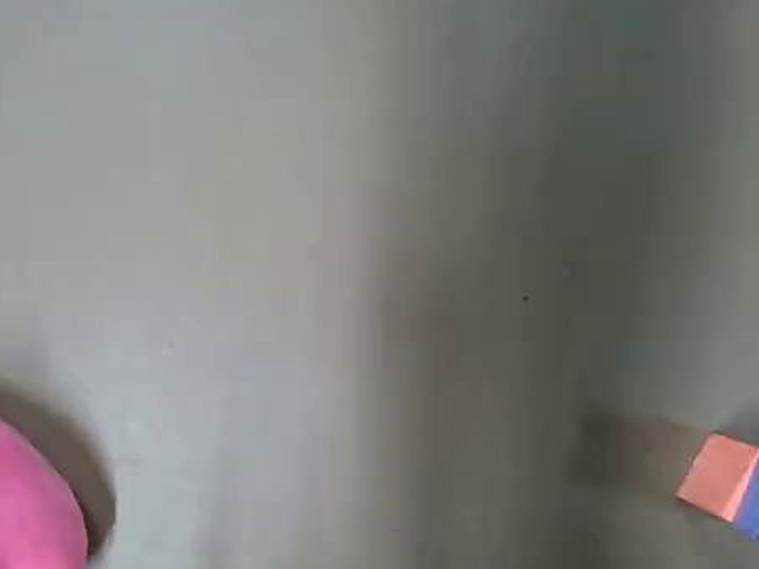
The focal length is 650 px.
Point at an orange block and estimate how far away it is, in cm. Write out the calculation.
Position in the image: (723, 468)
Opposite edges: (715, 516), (750, 445)
Apparent size = √((750 - 715)² + (516 - 445)²) = 79 px
Physical size ≈ 6.3 cm
Distance = focal length × physical size / apparent size = 650 × 6.3 / 79 = 51.8 cm
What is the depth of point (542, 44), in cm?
52.1
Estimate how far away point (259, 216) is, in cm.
53.8
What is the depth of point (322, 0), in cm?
51.7
